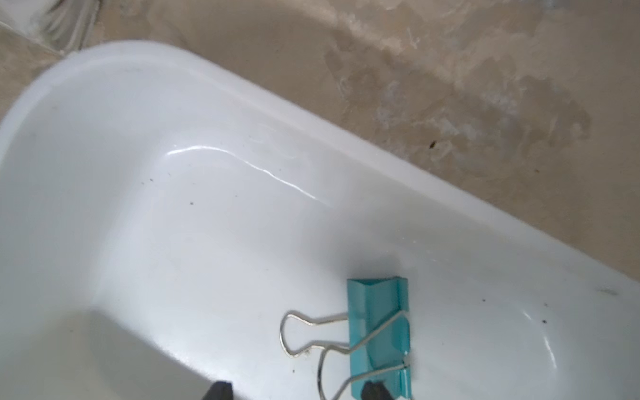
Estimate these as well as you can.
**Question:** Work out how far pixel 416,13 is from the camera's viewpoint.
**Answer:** Around 16.6 cm

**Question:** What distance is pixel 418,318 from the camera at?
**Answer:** Around 15.6 cm

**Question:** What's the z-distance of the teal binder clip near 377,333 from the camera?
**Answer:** Around 14.4 cm

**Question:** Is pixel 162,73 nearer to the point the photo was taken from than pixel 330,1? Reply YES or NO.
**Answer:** YES

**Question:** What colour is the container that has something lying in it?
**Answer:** The container is white.

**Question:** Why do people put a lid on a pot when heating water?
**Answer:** A lid keeps the heat in, so the water boils sooner.

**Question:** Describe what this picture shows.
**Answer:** A teal binder clip with silver wire handles lies in a smooth white basin on a worn brownish surface, with dark gripper tips at the bottom edge.

